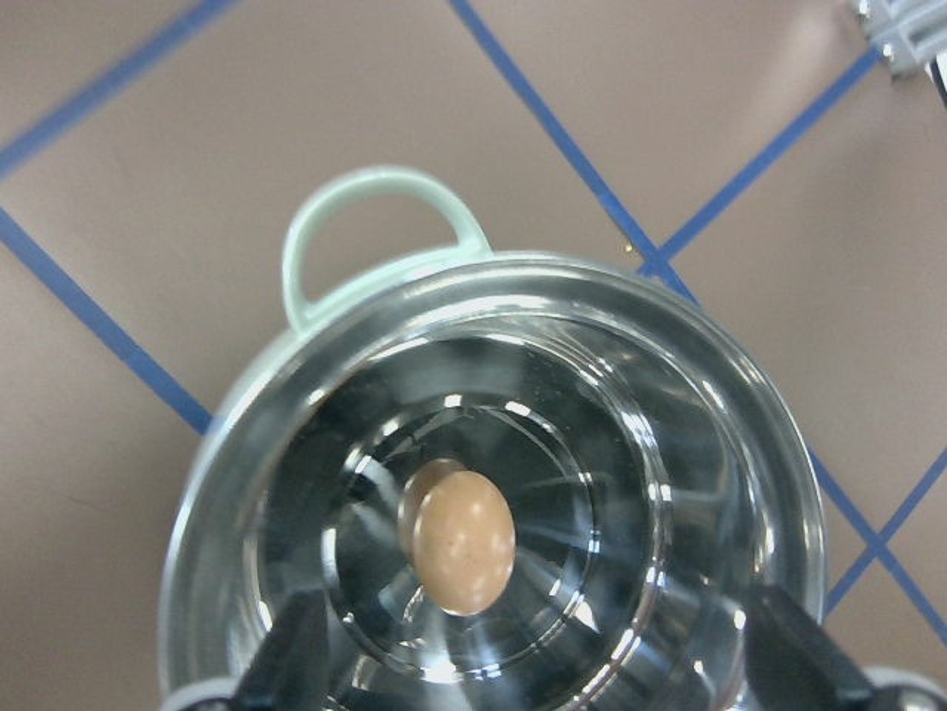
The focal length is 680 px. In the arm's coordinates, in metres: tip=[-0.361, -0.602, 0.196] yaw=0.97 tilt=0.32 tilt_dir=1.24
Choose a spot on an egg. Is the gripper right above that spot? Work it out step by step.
Egg: at (455, 519)
Spot straight below the gripper: (402, 482)
Error right in the picture ≈ 0.013 m
Error up in the picture ≈ -0.009 m
Picture right, in the arm's axes = (cos(yaw), sin(yaw)) = (cos(0.97), sin(0.97)) = (0.565, 0.825)
Picture up, in the arm's axes = (-sin(yaw), cos(yaw)) = (-0.825, 0.565)
Move = error right × picture right + error up × picture up = 0.013 × (0.565, 0.825) + (-0.009) × (-0.825, 0.565) = (0.015, 0.006) m
Goal = tip + move = (-0.361, -0.602) + (0.015, 0.006) = (-0.346, -0.596) m
Distance to move = √(0.015² + 0.006²) = 0.016 m
Lined up (within 0.02 m)? 0.016 < 0.02, so yes
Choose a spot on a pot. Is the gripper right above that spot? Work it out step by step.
Pot: at (642, 451)
Spot straight below the gripper: (402, 482)
Error right in the picture ≈ 0.108 m
Error up in the picture ≈ 0.010 m
Picture right, in the arm's axes = (cos(yaw), sin(yaw)) = (cos(0.97), sin(0.97)) = (0.565, 0.825)
Picture up, in the arm's axes = (-sin(yaw), cos(yaw)) = (-0.825, 0.565)
Move = error right × picture right + error up × picture up = 0.108 × (0.565, 0.825) + 0.010 × (-0.825, 0.565) = (0.053, 0.095) m
Goal = tip + move = (-0.361, -0.602) + (0.053, 0.095) = (-0.308, -0.507) m
Distance to move = √(0.053² + 0.095²) = 0.109 m
Lined up (within 0.02 m)? 0.109 ≥ 0.02, so no
